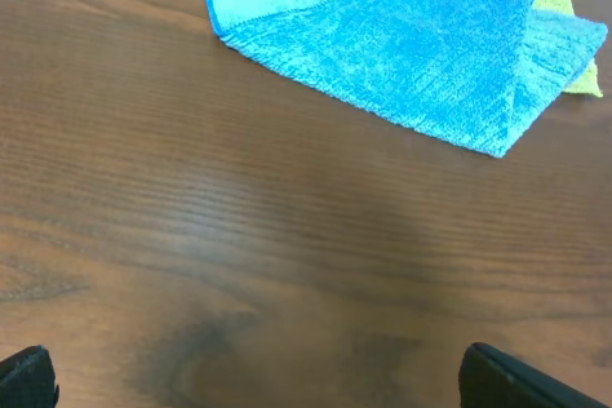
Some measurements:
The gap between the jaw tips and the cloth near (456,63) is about 25.2 cm.
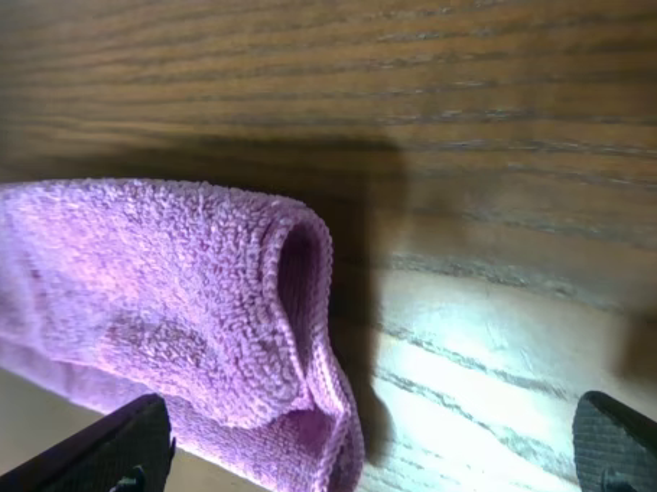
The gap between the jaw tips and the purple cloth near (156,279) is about 9.1 cm.
